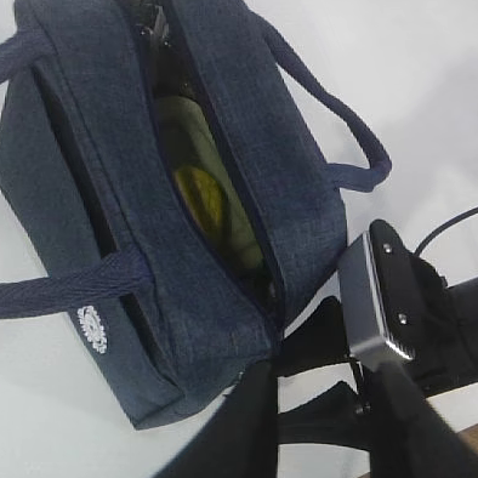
jaw alignment to the lunch box located at <187, 130> - Left by 8.7 centimetres / up by 0.8 centimetres
the lunch bag located at <157, 208> distance (gripper tips) - 17.3 centimetres
fingertip distance (the lemon located at <204, 198>) - 26.0 centimetres
